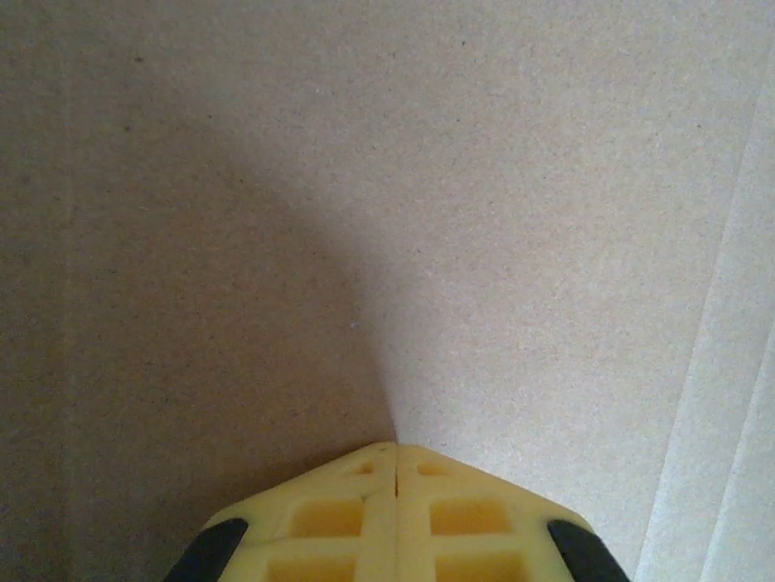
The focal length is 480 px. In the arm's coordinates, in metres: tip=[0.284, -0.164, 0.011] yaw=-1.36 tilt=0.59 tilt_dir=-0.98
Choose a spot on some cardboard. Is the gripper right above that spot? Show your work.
Cardboard: at (310, 230)
Where the gripper would land: (384, 461)
Gap right in the image ≈ -0.014 m
Gap up in the image ≈ 0.047 m
Image right, in the arm's axes = (cos(yaw), sin(yaw)) = (cos(-1.36), sin(-1.36)) = (0.209, -0.978)
Image up, in the arm's axes = (-sin(yaw), cos(yaw)) = (0.978, 0.209)
Move = gap right × image right + gap up × image up = -0.014 × (0.209, -0.978) + 0.047 × (0.978, 0.209) = (0.043, 0.024) m
Goal = tip + move = (0.284, -0.164) + (0.043, 0.024) = (0.327, -0.140) m
Length of the move = √(0.043² + 0.024²) = 0.049 m
Lined up (within 0.02 m)? 0.049 ≥ 0.02, so no
